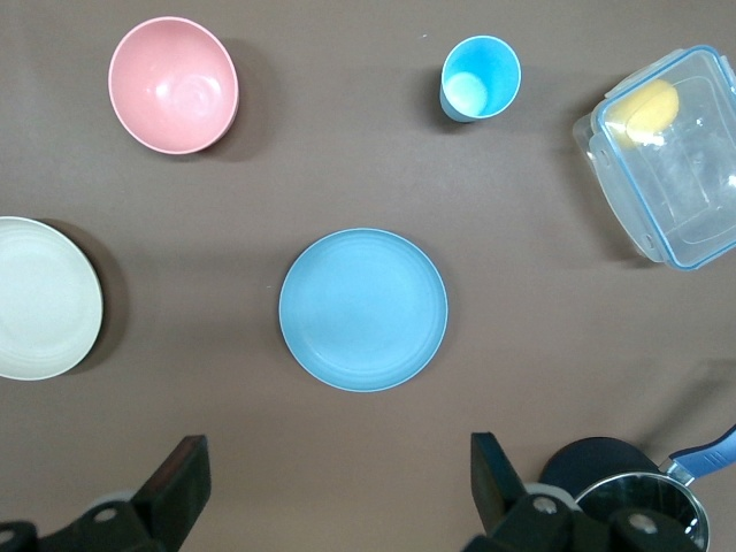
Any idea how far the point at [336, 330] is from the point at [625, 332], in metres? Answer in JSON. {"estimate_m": 0.360}
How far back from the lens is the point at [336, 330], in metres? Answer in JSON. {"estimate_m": 0.548}
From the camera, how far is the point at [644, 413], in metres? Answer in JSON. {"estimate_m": 0.568}
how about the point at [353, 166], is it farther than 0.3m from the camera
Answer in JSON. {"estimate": true}
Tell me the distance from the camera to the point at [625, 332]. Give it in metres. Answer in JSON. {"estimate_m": 0.552}
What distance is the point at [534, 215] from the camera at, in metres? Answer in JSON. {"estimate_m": 0.531}
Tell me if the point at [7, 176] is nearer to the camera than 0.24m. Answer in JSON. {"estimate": false}
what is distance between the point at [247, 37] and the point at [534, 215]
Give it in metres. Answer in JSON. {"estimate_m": 0.391}
